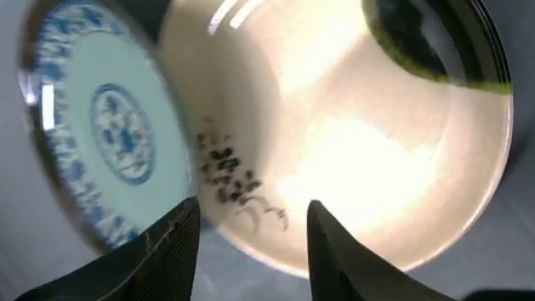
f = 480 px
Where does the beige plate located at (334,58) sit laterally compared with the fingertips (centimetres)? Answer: Close to 3.1 centimetres to the right.
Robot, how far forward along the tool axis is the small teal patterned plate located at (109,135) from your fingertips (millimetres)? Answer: 83 millimetres in the pointing direction.
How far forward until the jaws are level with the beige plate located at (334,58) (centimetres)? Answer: About 7.0 centimetres.
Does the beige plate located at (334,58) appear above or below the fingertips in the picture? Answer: In the picture, the beige plate located at (334,58) is above the fingertips.
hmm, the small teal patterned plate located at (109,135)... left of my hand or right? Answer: I'm going with left.
